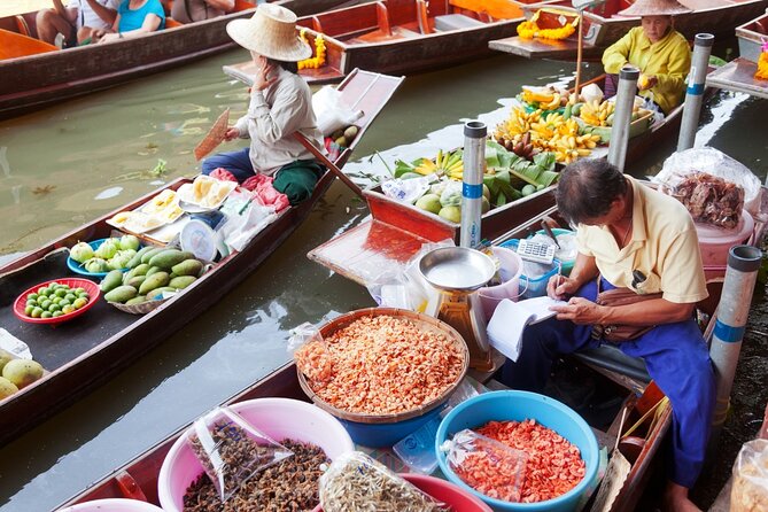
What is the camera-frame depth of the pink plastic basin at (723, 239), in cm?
314.8
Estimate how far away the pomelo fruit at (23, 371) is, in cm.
320.9
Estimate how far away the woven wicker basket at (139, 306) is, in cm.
376.4
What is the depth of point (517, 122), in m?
5.137
